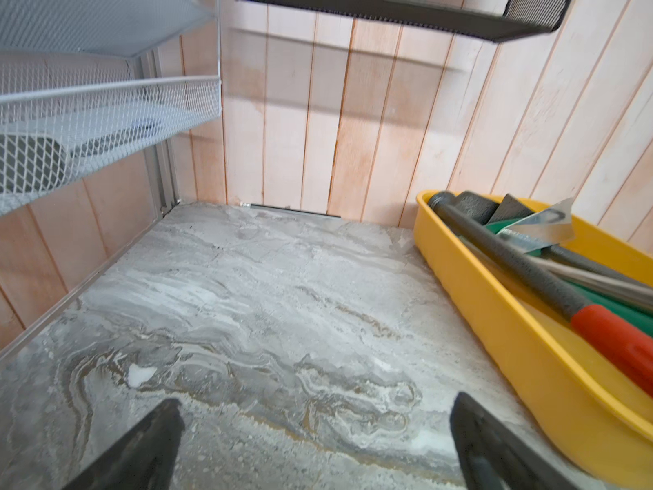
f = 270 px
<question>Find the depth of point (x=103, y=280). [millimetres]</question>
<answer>Approx. 284 millimetres</answer>
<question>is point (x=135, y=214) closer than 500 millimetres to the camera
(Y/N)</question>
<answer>Y</answer>
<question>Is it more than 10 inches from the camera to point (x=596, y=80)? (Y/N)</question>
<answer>Y</answer>
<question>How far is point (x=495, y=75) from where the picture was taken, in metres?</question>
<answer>Approx. 0.416 metres</answer>
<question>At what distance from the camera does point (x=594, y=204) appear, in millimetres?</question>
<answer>Approx. 497 millimetres</answer>
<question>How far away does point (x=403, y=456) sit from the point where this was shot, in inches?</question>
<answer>Approx. 7.5 inches</answer>
